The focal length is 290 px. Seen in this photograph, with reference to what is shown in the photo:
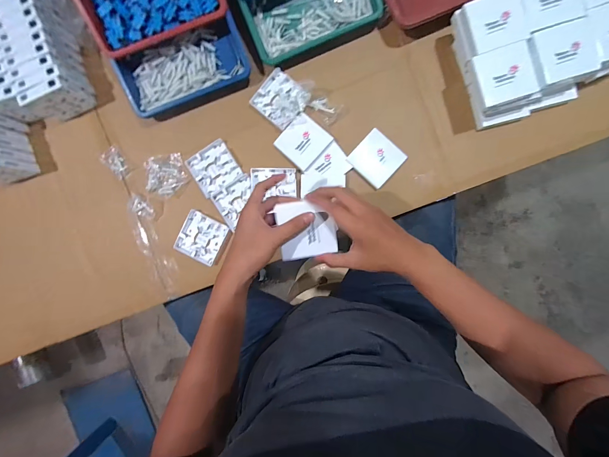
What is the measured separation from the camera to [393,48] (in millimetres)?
553

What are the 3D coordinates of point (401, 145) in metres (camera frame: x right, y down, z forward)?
(0.193, -0.165, 0.576)

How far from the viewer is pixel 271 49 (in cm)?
54.9

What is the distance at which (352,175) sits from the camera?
56.2 cm

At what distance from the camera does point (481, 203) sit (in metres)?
1.264

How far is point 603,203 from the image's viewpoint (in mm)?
1250

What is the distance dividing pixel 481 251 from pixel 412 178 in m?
0.928

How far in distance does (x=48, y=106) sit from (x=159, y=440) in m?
0.617

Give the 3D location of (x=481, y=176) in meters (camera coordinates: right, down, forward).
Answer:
(0.343, -0.101, 0.560)

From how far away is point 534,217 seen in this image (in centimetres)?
123.8

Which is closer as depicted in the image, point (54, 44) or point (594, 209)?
point (54, 44)

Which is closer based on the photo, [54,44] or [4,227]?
[54,44]

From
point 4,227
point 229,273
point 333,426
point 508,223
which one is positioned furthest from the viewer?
point 508,223

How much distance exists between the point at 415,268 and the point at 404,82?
14.92 inches

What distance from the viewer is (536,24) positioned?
1.511 feet

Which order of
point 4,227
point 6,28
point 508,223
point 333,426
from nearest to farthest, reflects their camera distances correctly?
point 333,426 < point 6,28 < point 4,227 < point 508,223

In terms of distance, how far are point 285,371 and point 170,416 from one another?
0.159 metres

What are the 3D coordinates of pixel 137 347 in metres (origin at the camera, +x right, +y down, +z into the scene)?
(-0.773, 0.550, 1.337)

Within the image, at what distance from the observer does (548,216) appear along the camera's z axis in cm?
122.3

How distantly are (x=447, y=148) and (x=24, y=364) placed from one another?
5.161 feet

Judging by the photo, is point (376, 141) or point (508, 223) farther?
point (508, 223)

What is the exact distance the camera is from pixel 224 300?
0.375m

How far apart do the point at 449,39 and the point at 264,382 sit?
66.1 centimetres
